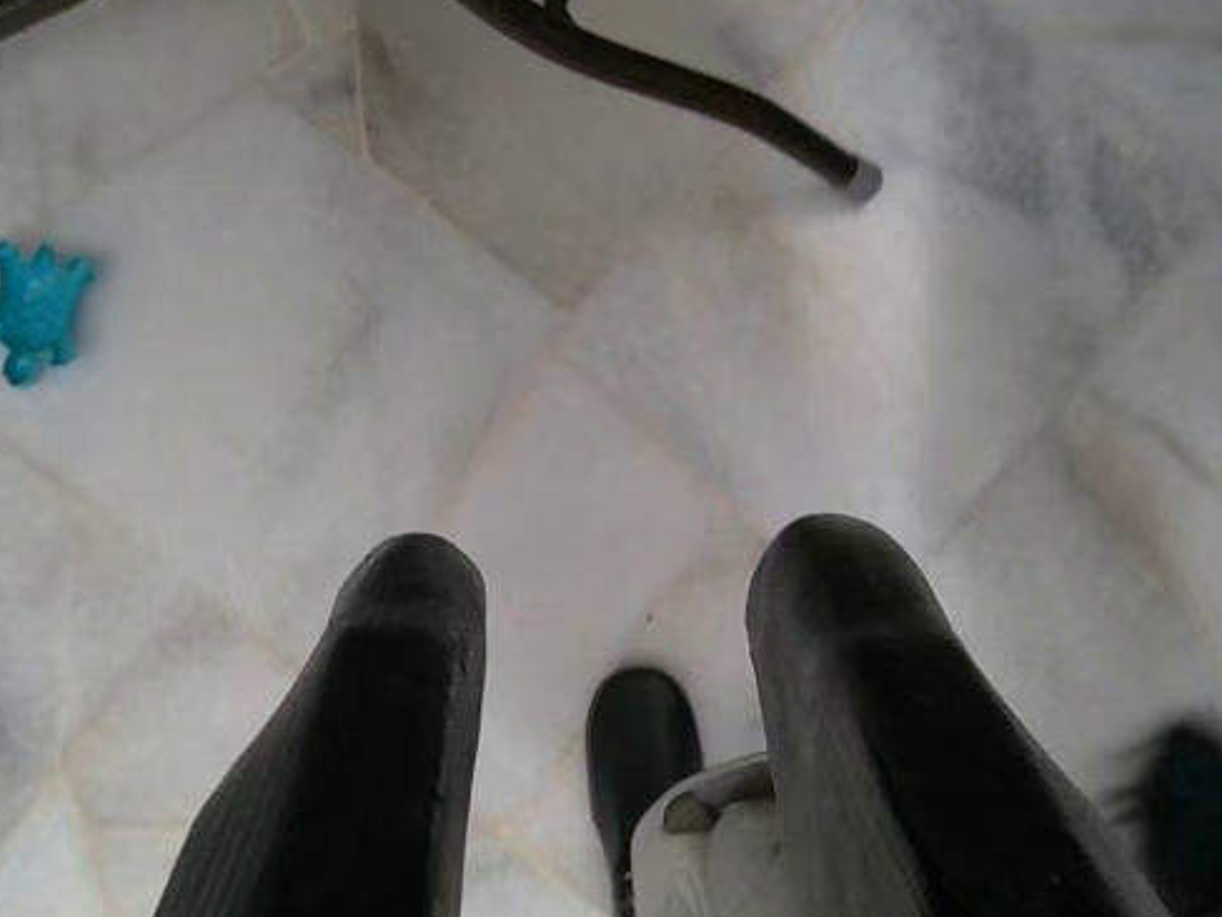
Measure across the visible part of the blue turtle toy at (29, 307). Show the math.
True size ≈ 9.1 cm
Edge pixels: (9, 383), (49, 240)
Size in pixels = √((49 - 9)² + (383 - 240)²) = 148 px
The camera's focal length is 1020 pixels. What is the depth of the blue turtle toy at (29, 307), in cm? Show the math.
Distance = focal length × true size / size in pixels = 1020 × 9.1 / 148 = 62.7 cm
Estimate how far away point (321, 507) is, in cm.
63.1
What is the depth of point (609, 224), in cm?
63.6
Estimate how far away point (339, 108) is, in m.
0.642
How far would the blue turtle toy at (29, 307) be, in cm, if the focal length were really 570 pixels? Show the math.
Distance = focal length × true size / size in pixels = 570 × 9.1 / 148 = 35.0 cm
